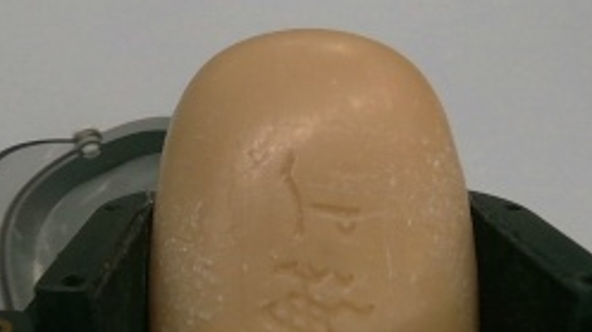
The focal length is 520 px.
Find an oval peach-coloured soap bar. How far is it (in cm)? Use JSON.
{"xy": [311, 287], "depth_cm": 7.5}
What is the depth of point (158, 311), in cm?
8.3
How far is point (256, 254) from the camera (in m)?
0.077
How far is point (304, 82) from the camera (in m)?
0.085
